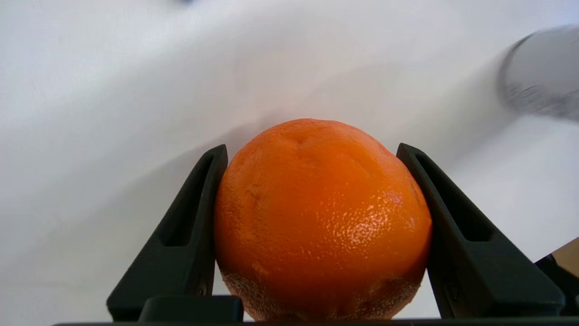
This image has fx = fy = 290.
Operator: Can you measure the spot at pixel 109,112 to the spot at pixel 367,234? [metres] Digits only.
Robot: 0.128
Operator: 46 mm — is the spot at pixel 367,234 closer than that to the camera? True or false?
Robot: False.
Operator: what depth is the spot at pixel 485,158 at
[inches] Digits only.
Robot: 8.1
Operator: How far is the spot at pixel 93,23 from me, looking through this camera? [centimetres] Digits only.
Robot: 12.1
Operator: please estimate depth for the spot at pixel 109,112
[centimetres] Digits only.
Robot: 13.4
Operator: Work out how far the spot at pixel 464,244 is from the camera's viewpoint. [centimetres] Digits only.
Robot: 7.4
